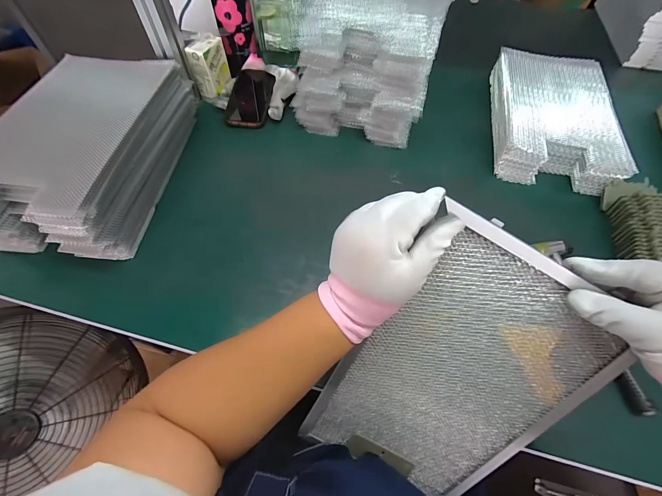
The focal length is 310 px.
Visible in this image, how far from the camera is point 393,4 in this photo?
0.477 meters

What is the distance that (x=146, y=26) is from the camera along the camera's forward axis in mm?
543

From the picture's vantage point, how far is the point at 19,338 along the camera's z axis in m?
0.626

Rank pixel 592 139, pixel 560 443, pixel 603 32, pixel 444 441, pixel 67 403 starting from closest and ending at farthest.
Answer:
pixel 444 441, pixel 560 443, pixel 592 139, pixel 67 403, pixel 603 32

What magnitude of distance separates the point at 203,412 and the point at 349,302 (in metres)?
0.145

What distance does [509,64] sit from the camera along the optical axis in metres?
0.657

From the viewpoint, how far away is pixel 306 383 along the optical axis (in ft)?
0.942

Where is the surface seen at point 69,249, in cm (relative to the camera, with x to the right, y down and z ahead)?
(-36.8, 0.2, 44.1)

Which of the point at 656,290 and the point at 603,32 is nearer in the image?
the point at 656,290

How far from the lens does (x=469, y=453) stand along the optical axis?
1.172 ft

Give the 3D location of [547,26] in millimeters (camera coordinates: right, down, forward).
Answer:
(623, -639, 903)

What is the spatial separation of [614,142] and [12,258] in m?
0.986

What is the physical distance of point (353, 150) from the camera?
62.1 centimetres

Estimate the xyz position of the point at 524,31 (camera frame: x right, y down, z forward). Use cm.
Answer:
(56.3, -63.3, 91.4)

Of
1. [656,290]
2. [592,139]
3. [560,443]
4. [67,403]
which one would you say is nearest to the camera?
[656,290]

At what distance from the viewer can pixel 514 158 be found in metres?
0.542

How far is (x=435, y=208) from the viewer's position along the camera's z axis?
25.4 centimetres

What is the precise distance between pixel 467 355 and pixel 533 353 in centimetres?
5.6

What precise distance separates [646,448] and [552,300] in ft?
0.916

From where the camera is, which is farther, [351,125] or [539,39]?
[539,39]

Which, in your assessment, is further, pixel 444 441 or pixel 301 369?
pixel 444 441

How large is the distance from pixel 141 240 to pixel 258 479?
1.322 ft

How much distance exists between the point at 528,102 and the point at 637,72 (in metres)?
0.403
